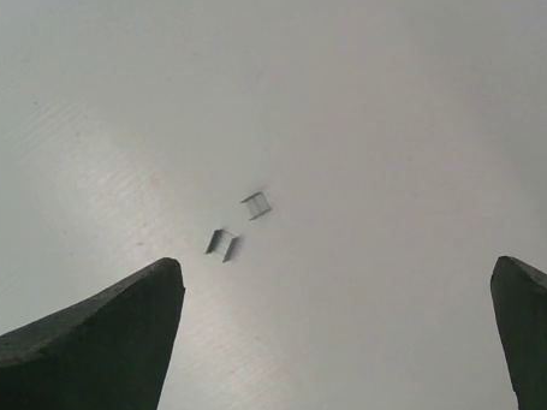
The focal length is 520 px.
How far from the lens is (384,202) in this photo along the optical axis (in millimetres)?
299

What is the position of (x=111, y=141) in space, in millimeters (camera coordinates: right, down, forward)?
(-103, -41, 350)

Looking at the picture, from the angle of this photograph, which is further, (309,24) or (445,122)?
(309,24)

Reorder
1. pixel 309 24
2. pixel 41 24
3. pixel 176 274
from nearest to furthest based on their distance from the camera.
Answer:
pixel 176 274 → pixel 309 24 → pixel 41 24

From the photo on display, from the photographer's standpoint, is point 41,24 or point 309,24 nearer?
point 309,24

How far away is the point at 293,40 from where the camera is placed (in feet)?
1.033

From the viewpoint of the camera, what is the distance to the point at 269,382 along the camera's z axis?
32.0cm

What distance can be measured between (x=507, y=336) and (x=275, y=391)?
215mm

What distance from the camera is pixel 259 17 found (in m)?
0.321

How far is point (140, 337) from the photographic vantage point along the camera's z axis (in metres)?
0.122

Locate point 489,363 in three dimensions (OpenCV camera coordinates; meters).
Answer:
(0.124, 0.091, 0.282)

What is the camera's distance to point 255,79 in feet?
1.056

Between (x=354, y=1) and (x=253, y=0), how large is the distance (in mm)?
63

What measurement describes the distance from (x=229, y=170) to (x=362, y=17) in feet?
0.401

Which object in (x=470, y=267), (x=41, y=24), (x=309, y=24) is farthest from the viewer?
(x=41, y=24)

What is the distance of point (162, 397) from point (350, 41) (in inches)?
9.89

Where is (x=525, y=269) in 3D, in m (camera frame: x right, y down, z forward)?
(0.063, 0.016, 0.121)

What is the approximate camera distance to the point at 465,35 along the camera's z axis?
286 millimetres

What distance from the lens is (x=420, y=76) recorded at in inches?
11.55

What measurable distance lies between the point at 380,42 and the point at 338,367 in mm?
195

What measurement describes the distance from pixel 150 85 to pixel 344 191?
0.465 ft

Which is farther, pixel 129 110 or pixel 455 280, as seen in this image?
pixel 129 110

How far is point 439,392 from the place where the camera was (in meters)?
0.291
